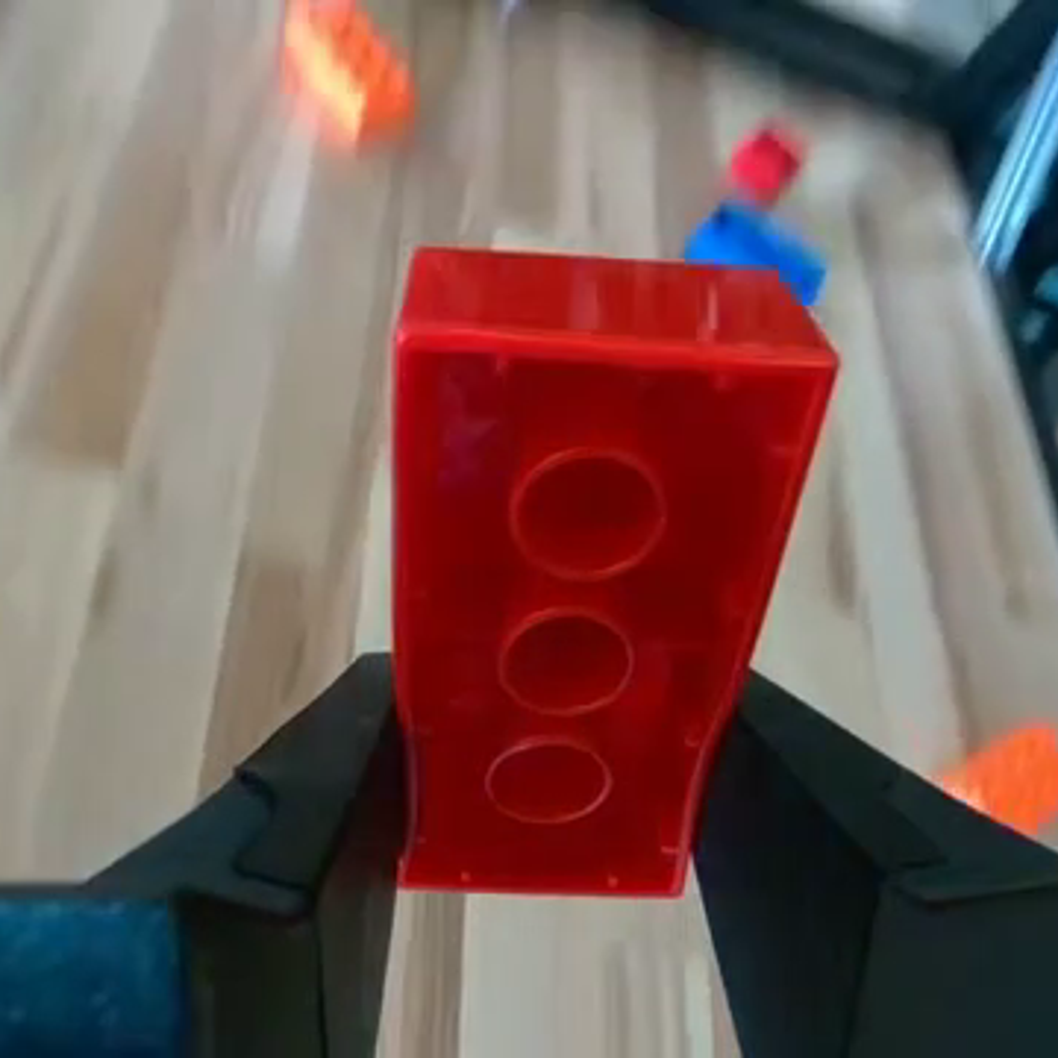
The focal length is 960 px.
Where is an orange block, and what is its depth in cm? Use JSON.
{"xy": [1021, 777], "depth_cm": 38.6}
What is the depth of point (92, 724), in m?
0.289
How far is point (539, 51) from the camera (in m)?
0.522
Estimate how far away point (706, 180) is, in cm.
52.0
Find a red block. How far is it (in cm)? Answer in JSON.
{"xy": [615, 383], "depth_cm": 7.1}
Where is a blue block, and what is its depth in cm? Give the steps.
Location: (739, 239)
Opposite edges: (700, 226), (824, 274)
Size in pixels = sqrt((824 - 700)^2 + (274 - 226)^2) = 133 px
Actual size ≈ 6.8 cm
Distance = focal length * actual size / size in pixels = 960 * 6.8 / 133 = 49.1 cm
